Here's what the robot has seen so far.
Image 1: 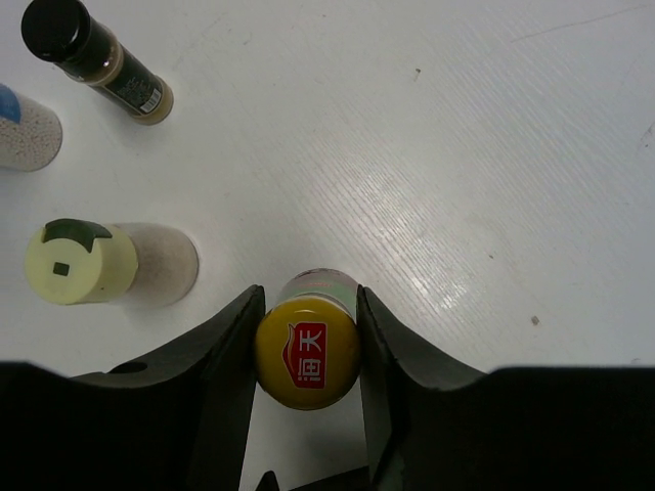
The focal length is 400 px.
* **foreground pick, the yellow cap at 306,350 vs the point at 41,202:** The yellow cap at 306,350
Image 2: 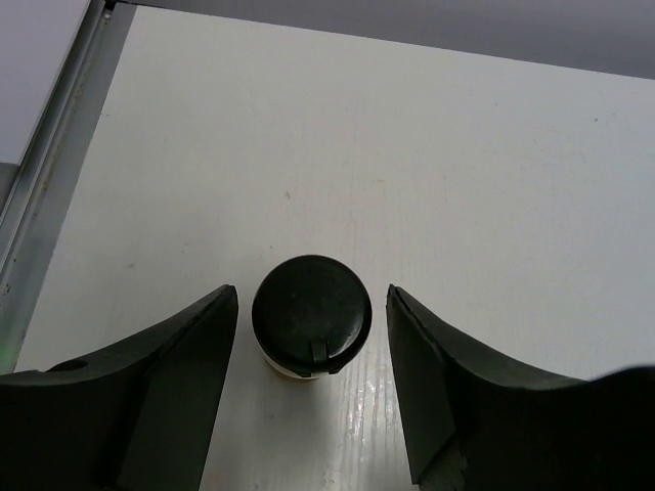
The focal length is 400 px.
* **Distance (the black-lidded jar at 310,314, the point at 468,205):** 18.7 centimetres
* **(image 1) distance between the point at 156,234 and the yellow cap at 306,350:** 20.6 centimetres
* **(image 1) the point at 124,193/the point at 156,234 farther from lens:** The point at 124,193
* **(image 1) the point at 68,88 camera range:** 33.8 centimetres
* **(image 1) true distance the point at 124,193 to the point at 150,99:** 8.0 centimetres
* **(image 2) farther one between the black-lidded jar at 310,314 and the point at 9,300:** The point at 9,300
